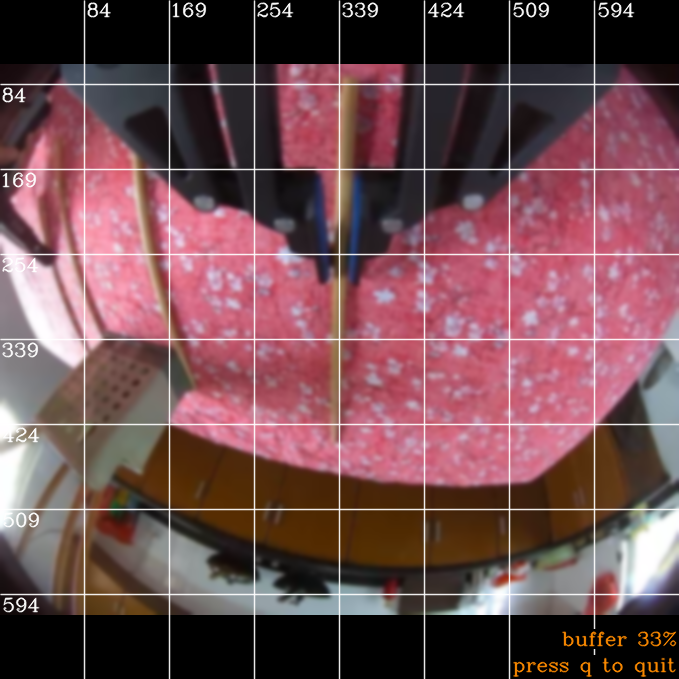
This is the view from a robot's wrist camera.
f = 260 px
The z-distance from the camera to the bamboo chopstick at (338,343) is 15.5 centimetres.
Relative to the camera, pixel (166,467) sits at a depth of 108.7 centimetres.
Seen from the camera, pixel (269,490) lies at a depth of 108.2 centimetres.
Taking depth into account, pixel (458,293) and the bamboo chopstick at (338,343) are 7.4 centimetres apart.
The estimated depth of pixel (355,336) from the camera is 15.3 centimetres.
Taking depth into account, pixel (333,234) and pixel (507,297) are 9.7 centimetres apart.
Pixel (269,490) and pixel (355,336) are 124.2 centimetres apart.
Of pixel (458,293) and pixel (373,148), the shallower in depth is pixel (373,148).
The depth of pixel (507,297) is 11.8 centimetres.
